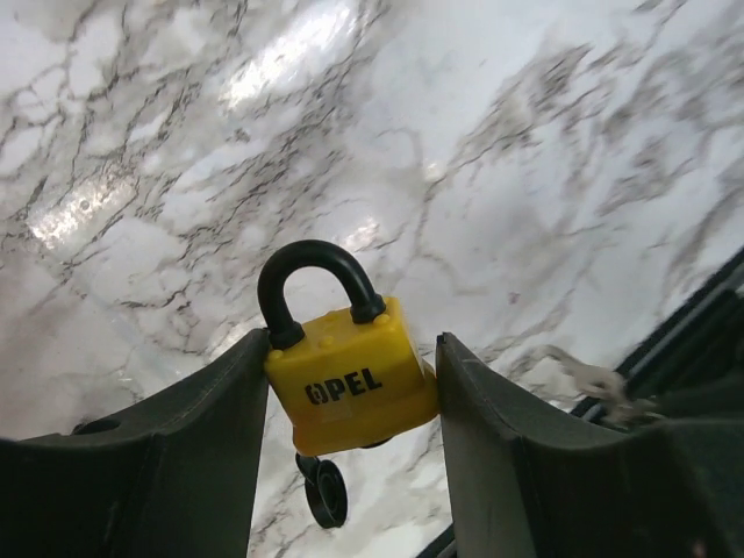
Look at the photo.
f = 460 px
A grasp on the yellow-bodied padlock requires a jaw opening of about 4.3 centimetres.
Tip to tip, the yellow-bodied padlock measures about 6.4 centimetres.
